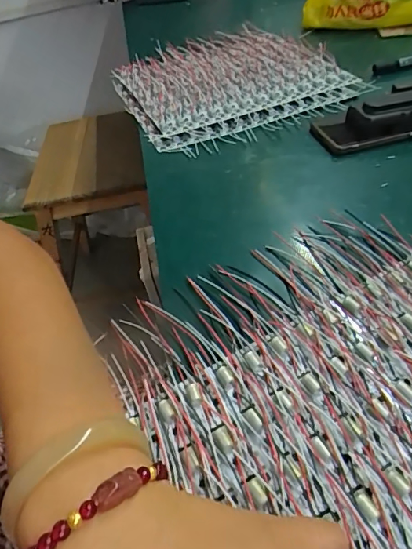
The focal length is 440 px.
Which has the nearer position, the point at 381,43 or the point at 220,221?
the point at 220,221

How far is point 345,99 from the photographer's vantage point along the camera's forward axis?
0.56m

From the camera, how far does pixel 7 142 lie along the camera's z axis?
148.1cm

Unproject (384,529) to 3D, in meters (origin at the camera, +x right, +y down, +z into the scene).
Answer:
(0.092, 0.131, 0.239)

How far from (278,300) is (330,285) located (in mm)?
47

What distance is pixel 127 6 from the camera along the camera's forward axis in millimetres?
1052

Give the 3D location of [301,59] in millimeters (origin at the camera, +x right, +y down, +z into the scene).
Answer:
(143, -322, 628)

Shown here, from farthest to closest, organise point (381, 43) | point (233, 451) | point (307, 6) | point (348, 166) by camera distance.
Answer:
point (307, 6), point (381, 43), point (348, 166), point (233, 451)

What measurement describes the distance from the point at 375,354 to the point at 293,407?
7.0 centimetres

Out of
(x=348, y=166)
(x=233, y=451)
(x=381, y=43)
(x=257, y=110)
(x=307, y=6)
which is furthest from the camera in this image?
(x=307, y=6)

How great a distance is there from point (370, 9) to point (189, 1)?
473 millimetres

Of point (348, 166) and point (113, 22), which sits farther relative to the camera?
point (113, 22)

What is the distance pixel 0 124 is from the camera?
1.45 meters

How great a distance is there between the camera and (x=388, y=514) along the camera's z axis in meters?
0.24

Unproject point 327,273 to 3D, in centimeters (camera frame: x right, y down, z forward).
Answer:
(10.1, -0.2, 36.3)

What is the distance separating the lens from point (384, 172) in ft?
1.51

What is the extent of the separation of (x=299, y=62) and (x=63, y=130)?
0.66 meters

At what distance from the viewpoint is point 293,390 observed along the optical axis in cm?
29.2

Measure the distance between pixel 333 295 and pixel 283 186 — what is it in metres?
0.16

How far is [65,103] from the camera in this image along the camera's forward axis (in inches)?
54.00

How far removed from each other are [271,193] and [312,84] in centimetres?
23.3

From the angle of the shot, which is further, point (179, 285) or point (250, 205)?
point (250, 205)

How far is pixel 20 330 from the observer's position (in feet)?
0.75
